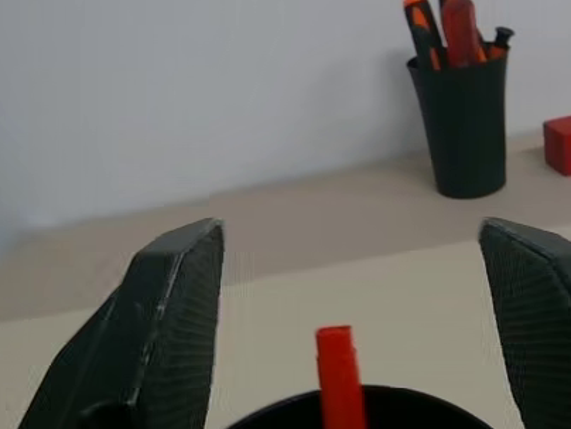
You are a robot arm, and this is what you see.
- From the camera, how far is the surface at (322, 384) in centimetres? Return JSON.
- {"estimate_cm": 14.4}
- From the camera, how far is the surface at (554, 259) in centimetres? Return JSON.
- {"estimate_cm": 7.5}
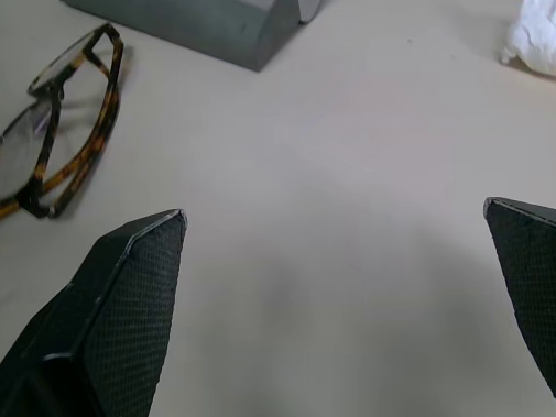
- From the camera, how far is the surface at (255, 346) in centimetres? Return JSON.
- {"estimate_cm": 13.3}
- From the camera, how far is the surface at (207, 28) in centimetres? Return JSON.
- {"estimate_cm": 24.7}
